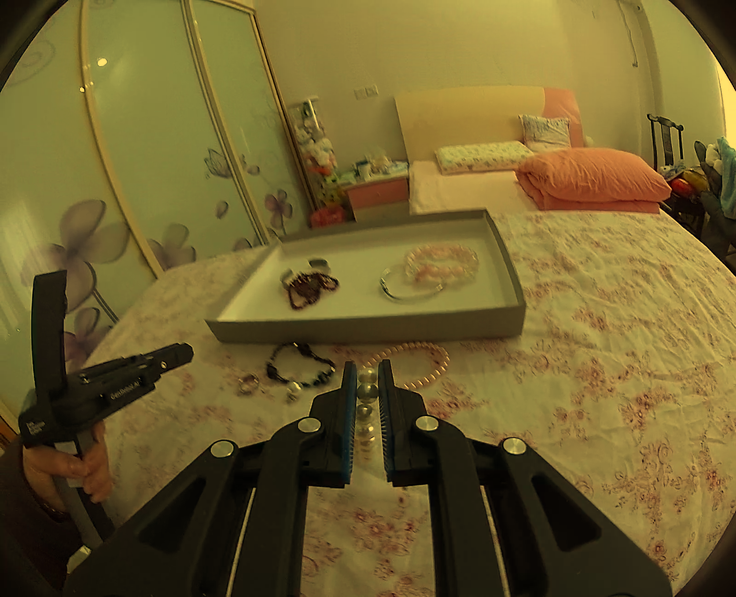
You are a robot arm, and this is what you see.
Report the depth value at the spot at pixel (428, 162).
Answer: Approximately 6.1 ft.
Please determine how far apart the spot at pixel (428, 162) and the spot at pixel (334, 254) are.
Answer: I get 5.9 ft.
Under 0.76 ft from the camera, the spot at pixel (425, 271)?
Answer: Nope
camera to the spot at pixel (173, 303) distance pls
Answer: It's about 1.4 ft away.
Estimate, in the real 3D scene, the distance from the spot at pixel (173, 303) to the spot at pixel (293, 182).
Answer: Just about 6.2 ft.
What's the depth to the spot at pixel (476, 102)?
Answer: Roughly 5.2 ft.
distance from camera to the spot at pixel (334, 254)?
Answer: It's roughly 1.3 ft from the lens.
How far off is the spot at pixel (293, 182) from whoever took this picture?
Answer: Depth: 6.7 ft.
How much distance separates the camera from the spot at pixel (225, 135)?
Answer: The camera is 4.1 ft from the spot at pixel (225, 135).
